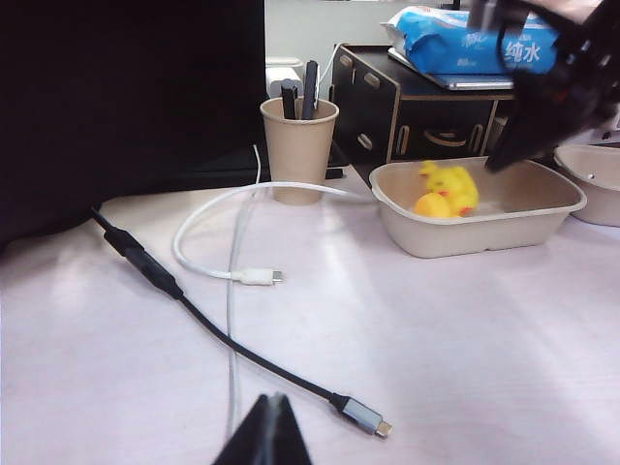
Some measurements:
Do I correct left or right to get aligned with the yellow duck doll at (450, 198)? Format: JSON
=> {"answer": "right"}
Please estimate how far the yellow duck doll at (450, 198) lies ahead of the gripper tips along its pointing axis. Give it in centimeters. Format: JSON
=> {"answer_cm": 30.9}
